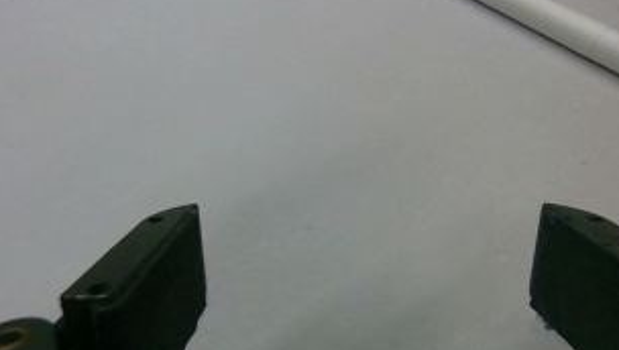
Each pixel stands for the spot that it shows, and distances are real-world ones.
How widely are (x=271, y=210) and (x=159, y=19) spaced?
0.137 meters

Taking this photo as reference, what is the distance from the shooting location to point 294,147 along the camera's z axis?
17.5 centimetres

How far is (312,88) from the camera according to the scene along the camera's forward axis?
0.193 metres

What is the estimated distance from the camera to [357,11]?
0.220 m

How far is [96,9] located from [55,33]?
25 mm

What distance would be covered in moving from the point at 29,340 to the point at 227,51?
174 millimetres

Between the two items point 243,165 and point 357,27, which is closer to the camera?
point 243,165

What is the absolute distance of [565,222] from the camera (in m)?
0.083

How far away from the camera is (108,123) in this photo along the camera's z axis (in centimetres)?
19.6

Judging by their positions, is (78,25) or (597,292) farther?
(78,25)

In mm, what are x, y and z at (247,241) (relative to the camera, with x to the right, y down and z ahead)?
(-21, 23, 153)

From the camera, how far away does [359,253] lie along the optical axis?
144 millimetres

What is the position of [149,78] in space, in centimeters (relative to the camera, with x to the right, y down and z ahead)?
(-7.3, -4.4, 21.0)

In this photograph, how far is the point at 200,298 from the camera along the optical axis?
0.097 meters

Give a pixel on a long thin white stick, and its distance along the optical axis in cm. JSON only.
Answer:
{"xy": [538, 15], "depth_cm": 19.4}

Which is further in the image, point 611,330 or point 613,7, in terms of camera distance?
point 613,7

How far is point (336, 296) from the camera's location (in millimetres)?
137

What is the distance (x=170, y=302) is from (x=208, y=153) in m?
0.103
